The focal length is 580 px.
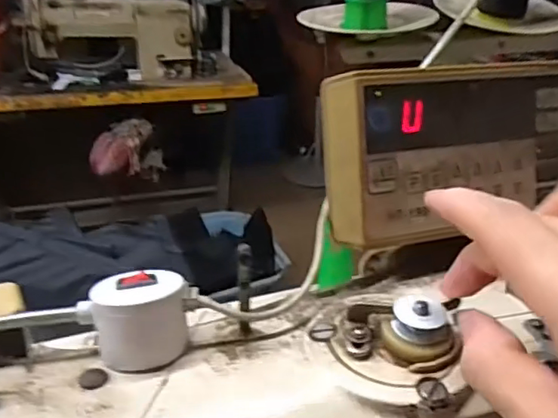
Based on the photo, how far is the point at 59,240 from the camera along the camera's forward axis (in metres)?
0.854

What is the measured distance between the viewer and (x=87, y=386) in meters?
0.216

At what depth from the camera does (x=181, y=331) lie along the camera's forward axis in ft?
0.773

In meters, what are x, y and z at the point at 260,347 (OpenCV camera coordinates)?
(-0.008, 0.056, 0.237)

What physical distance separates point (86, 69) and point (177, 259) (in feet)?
3.013

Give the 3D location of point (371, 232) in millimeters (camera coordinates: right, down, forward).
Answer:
(45, 11, 284)

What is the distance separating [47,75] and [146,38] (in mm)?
277

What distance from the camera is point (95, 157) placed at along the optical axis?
4.985 feet

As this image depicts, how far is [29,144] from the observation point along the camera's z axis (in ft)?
5.410

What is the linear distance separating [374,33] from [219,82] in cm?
112.8

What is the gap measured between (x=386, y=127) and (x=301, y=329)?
10.5 centimetres

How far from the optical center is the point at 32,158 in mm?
1682

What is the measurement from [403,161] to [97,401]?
0.174m

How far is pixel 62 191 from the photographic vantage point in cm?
175.2

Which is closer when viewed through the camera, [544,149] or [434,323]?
[434,323]

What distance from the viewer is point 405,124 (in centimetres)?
28.3

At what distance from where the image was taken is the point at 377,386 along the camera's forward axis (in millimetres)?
216

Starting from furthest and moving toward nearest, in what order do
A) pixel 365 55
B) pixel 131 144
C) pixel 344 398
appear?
pixel 131 144 > pixel 365 55 > pixel 344 398

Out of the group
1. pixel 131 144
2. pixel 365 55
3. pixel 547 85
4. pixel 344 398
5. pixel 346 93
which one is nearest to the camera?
pixel 344 398

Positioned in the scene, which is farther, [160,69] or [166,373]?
[160,69]

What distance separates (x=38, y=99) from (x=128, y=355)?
134.1cm

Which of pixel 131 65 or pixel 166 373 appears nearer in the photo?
pixel 166 373

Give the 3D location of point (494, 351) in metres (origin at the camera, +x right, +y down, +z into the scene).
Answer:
(0.068, 0.045, 0.184)
